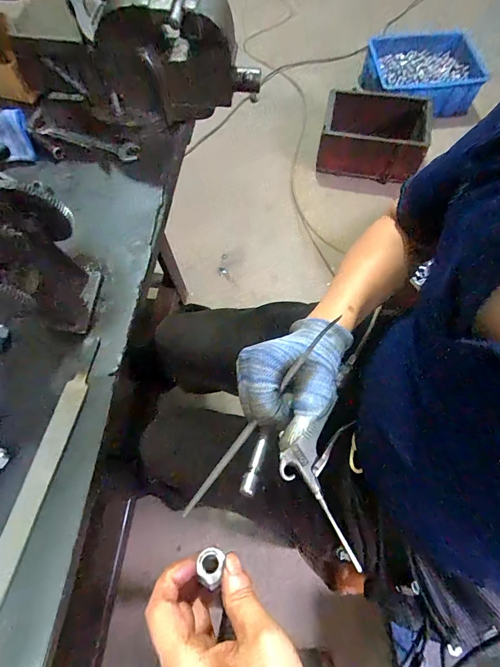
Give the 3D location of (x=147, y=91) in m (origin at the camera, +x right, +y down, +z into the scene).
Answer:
(-0.150, -0.353, 0.498)

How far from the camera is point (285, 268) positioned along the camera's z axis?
1.187 meters

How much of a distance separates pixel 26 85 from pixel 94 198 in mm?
228

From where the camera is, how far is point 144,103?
0.515 metres

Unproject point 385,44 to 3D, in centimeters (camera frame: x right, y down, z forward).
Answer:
(56.7, -120.3, 142.4)

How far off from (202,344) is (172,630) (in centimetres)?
33.2

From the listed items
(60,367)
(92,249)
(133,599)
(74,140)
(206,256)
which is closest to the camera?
(60,367)

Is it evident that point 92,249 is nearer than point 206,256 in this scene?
Yes

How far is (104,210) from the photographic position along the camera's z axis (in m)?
0.486

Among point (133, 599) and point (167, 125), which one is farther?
point (133, 599)

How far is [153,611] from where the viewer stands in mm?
198

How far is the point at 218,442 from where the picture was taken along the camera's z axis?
1.537ft

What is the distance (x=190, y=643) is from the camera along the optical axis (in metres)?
0.190

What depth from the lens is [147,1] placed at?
400 millimetres

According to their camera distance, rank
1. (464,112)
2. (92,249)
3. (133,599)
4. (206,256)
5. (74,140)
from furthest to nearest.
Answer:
(464,112) → (206,256) → (133,599) → (74,140) → (92,249)

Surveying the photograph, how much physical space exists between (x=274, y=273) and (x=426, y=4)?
2112 millimetres

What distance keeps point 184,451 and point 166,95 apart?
516 mm

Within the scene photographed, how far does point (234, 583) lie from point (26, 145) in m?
0.586

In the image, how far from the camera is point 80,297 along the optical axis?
15.87 inches

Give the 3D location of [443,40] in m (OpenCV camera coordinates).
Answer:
(0.804, -1.218, 1.422)

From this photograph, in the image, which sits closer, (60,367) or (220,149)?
(60,367)

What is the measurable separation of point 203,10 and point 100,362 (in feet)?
1.471

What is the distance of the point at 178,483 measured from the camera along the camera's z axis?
0.450m
